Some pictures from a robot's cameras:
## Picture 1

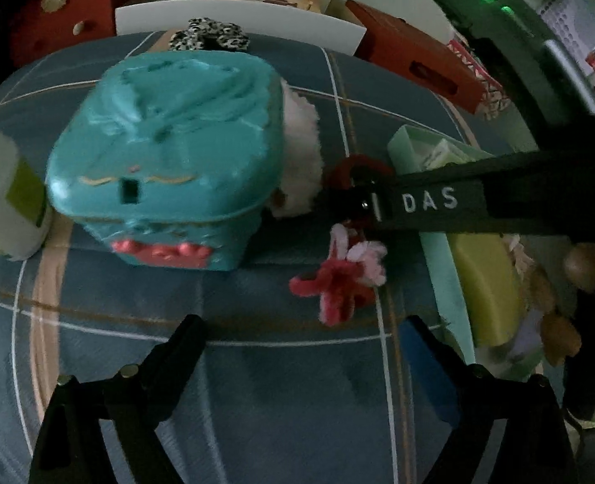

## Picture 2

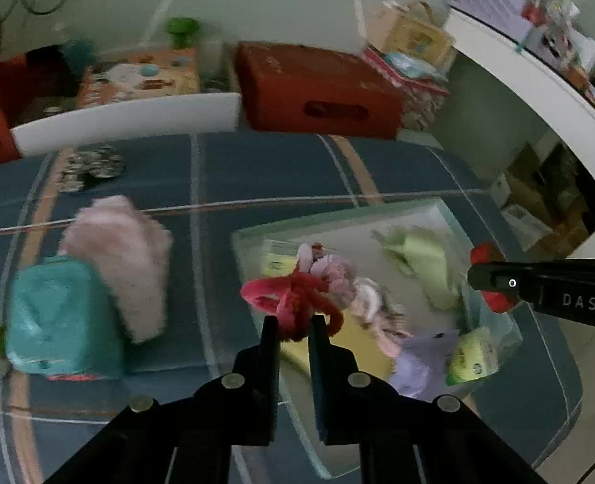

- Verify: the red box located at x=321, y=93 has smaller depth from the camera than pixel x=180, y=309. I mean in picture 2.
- No.
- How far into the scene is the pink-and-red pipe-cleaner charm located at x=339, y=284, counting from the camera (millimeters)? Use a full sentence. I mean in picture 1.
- From where the picture was taken, the pink-and-red pipe-cleaner charm located at x=339, y=284 is about 125 millimeters away.
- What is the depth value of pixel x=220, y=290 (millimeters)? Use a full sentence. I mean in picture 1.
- Pixel x=220, y=290 is at a depth of 129 millimeters.
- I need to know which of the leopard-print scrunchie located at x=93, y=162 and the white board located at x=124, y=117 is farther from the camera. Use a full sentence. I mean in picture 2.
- Seen from the camera, of the leopard-print scrunchie located at x=93, y=162 and the white board located at x=124, y=117 the further one is the white board.
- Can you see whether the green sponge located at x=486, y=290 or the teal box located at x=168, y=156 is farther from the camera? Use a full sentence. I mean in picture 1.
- Of the green sponge located at x=486, y=290 and the teal box located at x=168, y=156, the camera is farther from the green sponge.
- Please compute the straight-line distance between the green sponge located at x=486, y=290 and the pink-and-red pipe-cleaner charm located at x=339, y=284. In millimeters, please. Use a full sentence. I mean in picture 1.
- Between the green sponge located at x=486, y=290 and the pink-and-red pipe-cleaner charm located at x=339, y=284, the distance is 112 millimeters.
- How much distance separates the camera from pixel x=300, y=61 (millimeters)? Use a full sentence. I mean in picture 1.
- Pixel x=300, y=61 appears at a camera distance of 246 millimeters.
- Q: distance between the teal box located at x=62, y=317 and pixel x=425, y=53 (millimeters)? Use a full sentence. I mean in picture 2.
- The teal box located at x=62, y=317 and pixel x=425, y=53 are 900 millimeters apart.
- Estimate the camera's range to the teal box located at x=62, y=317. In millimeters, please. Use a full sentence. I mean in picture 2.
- The teal box located at x=62, y=317 is at a depth of 139 millimeters.
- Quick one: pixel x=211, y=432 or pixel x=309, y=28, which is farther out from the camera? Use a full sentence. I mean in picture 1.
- Comparing pixel x=211, y=432 and pixel x=309, y=28, the more distant object is pixel x=309, y=28.
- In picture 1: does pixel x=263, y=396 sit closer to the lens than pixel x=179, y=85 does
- No.
